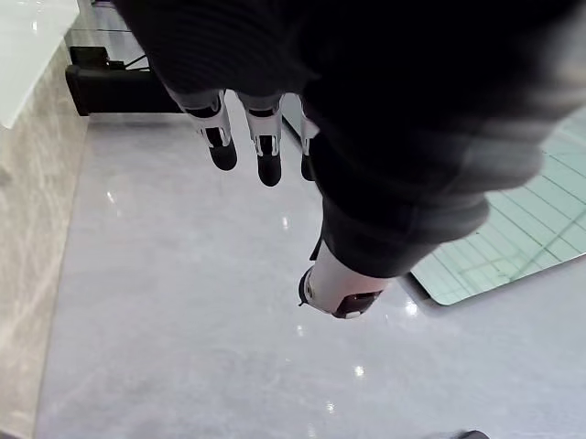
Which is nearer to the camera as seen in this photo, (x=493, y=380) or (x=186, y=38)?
(x=186, y=38)

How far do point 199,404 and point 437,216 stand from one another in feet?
0.625

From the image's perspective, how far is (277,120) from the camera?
0.151m

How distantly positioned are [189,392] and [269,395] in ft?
0.175

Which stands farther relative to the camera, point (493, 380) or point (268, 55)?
point (493, 380)

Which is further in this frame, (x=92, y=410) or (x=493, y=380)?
(x=493, y=380)

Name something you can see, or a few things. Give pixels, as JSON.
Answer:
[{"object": "mirror", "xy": [513, 238]}]

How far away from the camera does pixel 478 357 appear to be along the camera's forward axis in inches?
9.27

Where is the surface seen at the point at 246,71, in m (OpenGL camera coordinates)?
(-0.014, 0.043, -0.073)

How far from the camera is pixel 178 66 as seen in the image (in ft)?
0.242

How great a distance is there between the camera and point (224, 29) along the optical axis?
0.061m

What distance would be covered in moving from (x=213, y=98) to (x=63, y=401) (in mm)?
206

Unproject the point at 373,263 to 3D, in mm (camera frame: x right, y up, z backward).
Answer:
(22, -10, -84)

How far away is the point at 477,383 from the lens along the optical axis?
0.719 ft

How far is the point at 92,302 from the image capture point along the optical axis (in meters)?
0.215

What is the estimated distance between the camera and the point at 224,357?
20.2 cm

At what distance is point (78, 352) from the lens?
189 mm

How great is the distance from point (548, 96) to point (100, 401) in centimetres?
24.6
